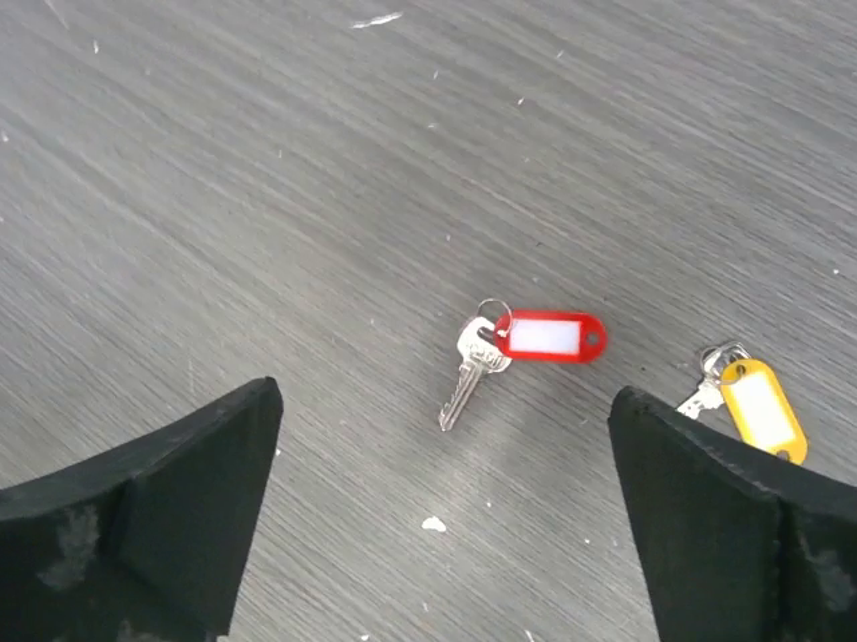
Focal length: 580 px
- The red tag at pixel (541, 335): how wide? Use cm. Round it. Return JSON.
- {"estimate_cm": 2}
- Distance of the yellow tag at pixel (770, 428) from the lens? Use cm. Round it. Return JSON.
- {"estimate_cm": 23}
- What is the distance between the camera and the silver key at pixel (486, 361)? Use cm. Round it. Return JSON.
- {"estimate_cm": 26}
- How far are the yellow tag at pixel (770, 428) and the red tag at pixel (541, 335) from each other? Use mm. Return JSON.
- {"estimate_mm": 100}
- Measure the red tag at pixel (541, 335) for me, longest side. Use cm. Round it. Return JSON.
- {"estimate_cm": 5}
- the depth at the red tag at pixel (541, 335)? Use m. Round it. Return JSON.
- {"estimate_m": 0.25}
